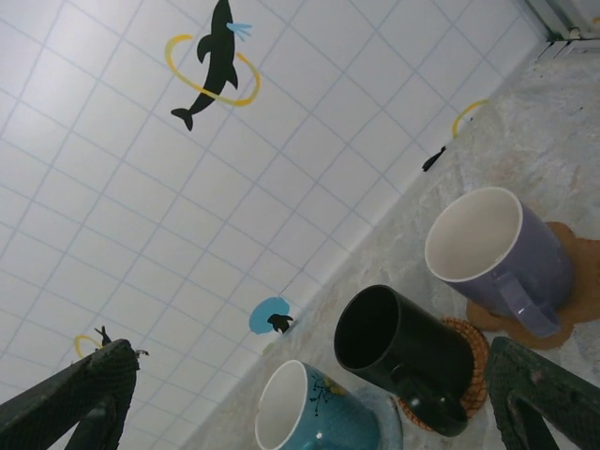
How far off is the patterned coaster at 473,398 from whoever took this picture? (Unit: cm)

about 30.6 centimetres

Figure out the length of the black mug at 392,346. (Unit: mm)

about 122 millimetres

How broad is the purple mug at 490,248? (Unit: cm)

about 7.9 centimetres

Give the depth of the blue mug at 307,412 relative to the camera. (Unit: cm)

about 31.0 centimetres

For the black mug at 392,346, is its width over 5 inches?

no

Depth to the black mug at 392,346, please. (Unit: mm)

about 280 millimetres

